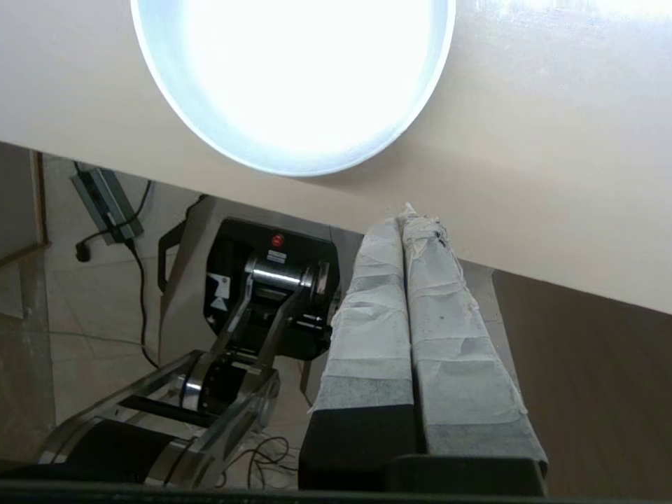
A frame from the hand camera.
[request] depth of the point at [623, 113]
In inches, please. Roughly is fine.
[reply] About 8 in from the camera.
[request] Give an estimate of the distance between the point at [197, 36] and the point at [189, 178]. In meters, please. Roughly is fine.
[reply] My estimate is 0.09 m.
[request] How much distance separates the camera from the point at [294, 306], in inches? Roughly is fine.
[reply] That's 43 in.
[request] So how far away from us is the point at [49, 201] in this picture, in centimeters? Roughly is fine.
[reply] Approximately 141 cm.
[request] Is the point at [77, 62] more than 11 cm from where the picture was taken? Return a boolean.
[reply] True
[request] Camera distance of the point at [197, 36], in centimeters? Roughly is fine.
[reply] 19 cm or so.
